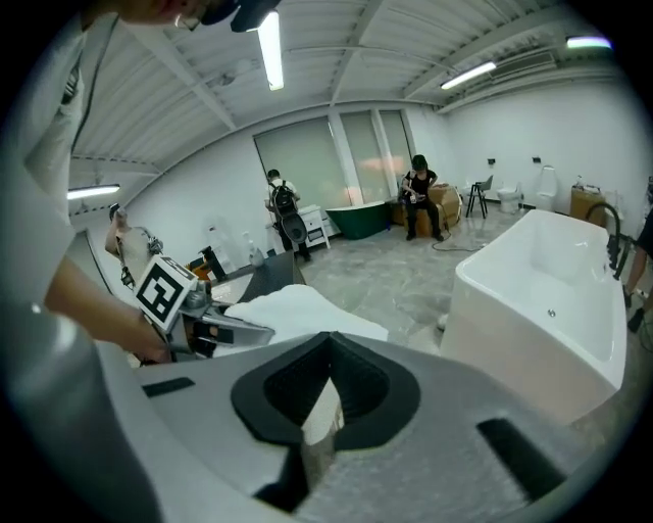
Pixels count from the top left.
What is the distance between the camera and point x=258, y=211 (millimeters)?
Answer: roughly 2899 mm
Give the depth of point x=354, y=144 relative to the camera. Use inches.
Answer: roughly 112.8 in
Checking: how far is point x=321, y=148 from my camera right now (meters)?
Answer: roughly 2.809 m
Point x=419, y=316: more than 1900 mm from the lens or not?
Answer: no
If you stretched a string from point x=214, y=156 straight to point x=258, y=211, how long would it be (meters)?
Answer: roughly 1.504 m
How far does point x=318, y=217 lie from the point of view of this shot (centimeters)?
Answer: roughly 265.7 cm
